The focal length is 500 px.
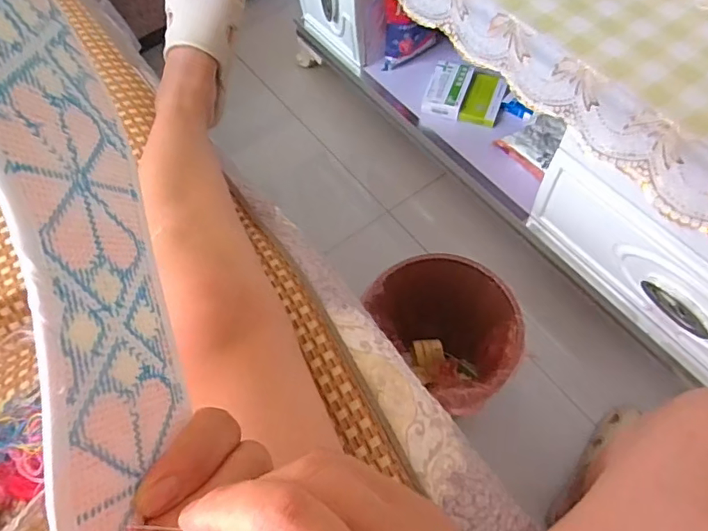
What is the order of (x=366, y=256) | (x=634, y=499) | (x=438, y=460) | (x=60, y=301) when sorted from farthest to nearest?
(x=366, y=256) > (x=438, y=460) > (x=634, y=499) > (x=60, y=301)

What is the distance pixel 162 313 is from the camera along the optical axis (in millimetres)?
202

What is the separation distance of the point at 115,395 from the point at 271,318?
11.57 inches

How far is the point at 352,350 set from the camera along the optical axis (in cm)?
52.4

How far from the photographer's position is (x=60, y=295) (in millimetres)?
158

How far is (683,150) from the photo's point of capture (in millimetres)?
576

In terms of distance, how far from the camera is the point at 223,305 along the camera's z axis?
43.7 centimetres

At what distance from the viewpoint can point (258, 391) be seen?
0.420 m

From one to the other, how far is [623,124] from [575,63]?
100 millimetres

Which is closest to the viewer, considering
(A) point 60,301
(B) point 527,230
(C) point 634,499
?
(A) point 60,301

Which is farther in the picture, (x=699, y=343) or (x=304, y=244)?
(x=699, y=343)

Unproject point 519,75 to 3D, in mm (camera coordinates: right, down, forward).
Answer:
(237, -273, 717)

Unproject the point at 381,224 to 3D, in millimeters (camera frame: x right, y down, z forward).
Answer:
(63, -95, 1164)

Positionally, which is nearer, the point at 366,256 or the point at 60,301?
the point at 60,301

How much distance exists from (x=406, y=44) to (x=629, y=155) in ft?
2.113

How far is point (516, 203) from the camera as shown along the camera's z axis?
3.261 ft

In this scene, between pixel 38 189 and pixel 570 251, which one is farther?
pixel 570 251

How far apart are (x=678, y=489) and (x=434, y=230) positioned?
2.894 ft

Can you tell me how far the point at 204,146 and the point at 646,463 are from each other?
0.564m

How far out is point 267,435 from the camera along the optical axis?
40.6cm

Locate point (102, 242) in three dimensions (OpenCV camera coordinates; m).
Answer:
(-0.091, -0.008, 0.182)

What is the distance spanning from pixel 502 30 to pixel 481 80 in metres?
0.404

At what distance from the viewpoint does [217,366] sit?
0.408 metres
